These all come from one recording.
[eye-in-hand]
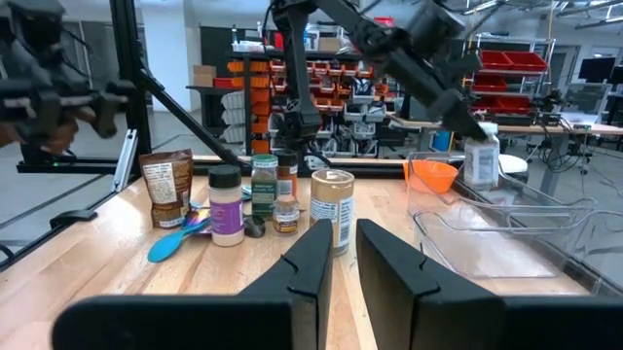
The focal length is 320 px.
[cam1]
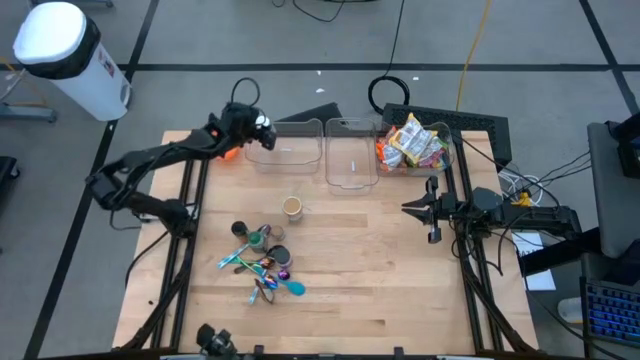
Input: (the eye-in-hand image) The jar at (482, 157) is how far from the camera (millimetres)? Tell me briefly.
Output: The depth is 515 millimeters.
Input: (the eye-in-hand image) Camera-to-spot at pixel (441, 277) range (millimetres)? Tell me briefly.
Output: The spot at pixel (441, 277) sits about 65 millimeters away.
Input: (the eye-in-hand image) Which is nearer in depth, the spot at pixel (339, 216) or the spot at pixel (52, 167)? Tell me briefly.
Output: Pretty sure it's the spot at pixel (339, 216).
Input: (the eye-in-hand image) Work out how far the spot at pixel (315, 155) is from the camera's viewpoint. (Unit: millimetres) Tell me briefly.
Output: About 792 millimeters.
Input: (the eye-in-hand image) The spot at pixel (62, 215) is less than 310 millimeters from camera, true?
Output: No
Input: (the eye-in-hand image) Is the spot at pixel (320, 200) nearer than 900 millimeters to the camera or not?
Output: Yes
